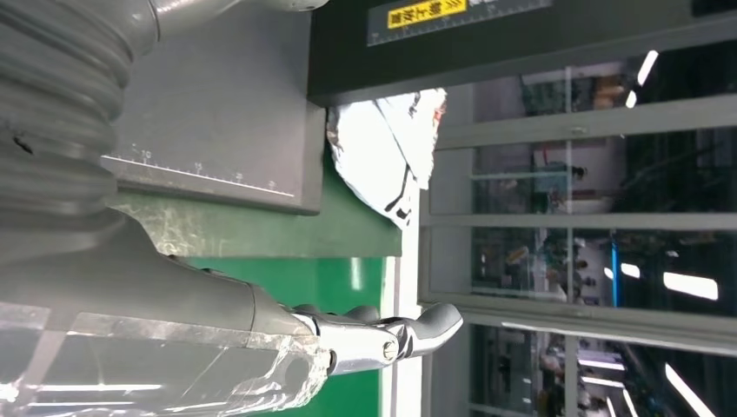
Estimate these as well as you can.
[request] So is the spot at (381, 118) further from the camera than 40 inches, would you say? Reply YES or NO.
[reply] NO
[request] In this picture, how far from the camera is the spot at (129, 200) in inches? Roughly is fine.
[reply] 13
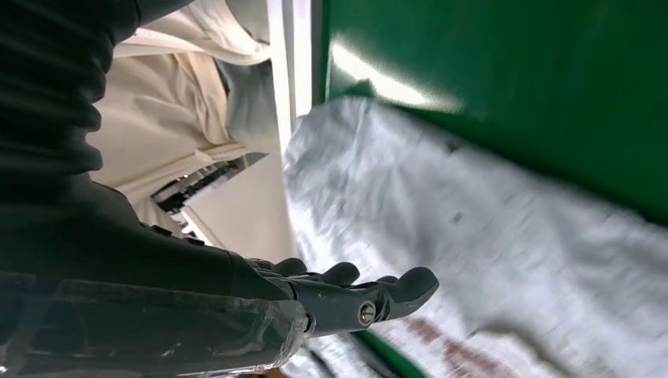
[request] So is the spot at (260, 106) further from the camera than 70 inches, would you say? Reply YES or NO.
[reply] NO
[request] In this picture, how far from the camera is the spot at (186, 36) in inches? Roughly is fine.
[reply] 28
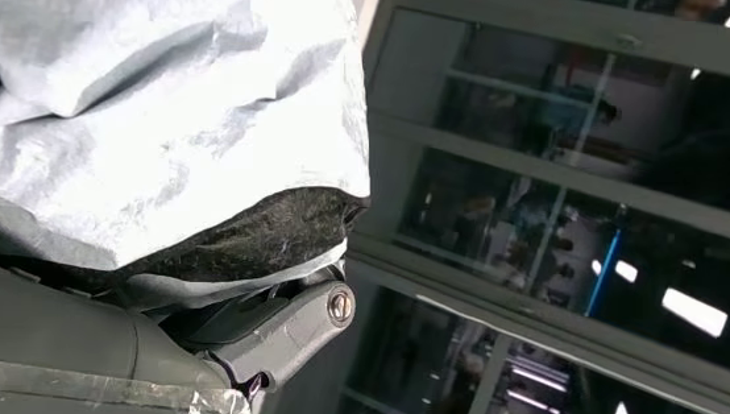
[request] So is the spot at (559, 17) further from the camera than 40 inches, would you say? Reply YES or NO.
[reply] YES
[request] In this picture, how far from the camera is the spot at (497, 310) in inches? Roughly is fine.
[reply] 89
